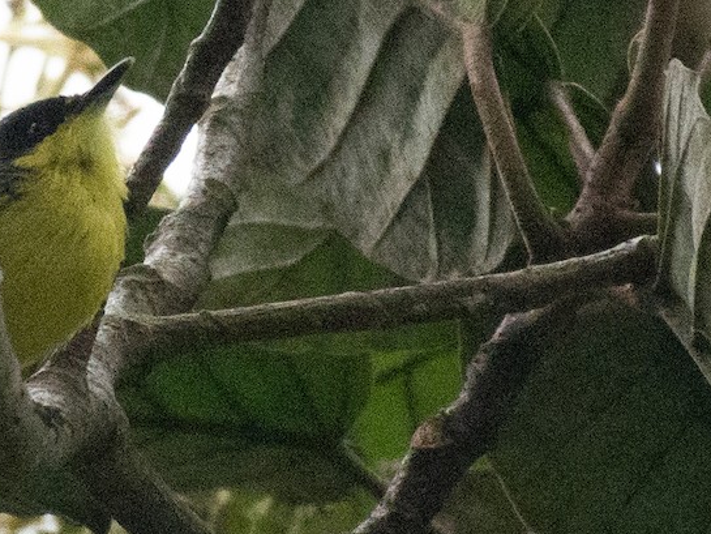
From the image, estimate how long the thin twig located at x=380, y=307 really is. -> From one end to the other, the thin twig located at x=380, y=307 is roughly 86 mm.
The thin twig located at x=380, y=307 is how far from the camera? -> The z-distance from the camera to the thin twig located at x=380, y=307 is 429 mm.
